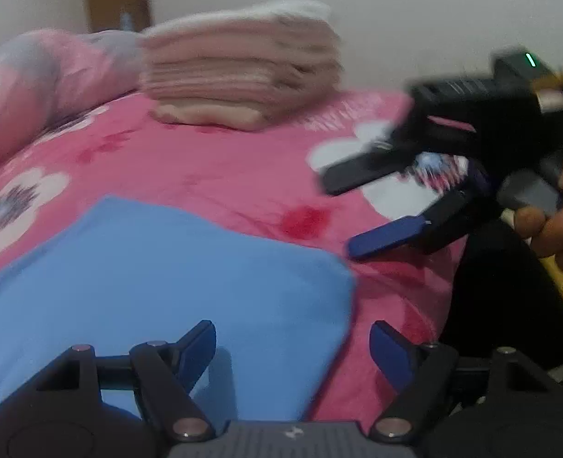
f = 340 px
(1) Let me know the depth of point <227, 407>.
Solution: 5.7 inches.
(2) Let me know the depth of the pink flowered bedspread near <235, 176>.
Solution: 14.4 inches.
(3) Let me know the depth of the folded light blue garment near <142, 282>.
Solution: 8.2 inches.
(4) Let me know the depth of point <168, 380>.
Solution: 3.0 inches.
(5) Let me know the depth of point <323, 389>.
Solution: 6.3 inches.
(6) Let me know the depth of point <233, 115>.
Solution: 19.1 inches.
